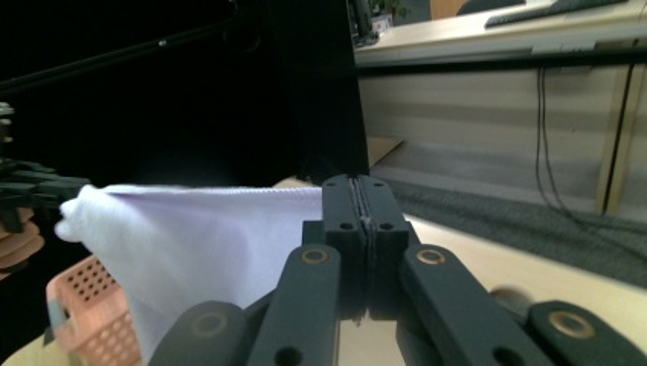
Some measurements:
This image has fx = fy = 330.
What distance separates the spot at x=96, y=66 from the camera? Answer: 88 centimeters
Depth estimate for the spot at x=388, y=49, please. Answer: 134 centimeters
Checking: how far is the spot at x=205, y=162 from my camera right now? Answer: 114 centimeters
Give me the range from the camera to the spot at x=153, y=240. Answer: 16 centimeters
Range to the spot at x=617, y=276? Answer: 105 centimeters
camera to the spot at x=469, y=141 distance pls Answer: 148 centimeters
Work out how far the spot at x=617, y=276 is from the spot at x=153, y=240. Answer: 138 centimeters
